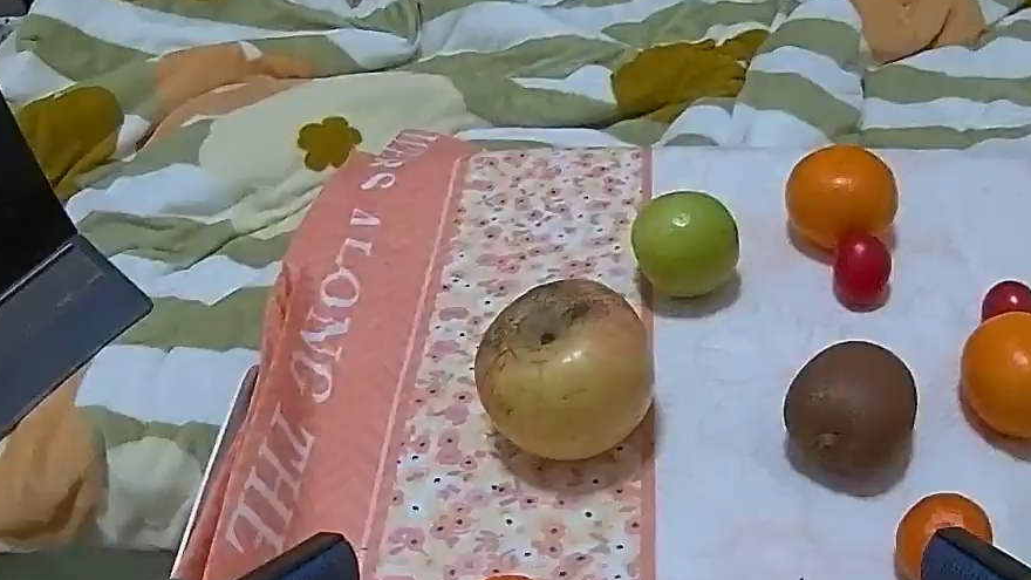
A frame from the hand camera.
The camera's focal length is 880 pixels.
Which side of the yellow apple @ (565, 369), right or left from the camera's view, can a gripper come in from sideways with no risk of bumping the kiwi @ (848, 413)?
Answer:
Left
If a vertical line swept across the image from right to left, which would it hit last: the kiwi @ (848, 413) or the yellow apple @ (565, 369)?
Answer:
The yellow apple
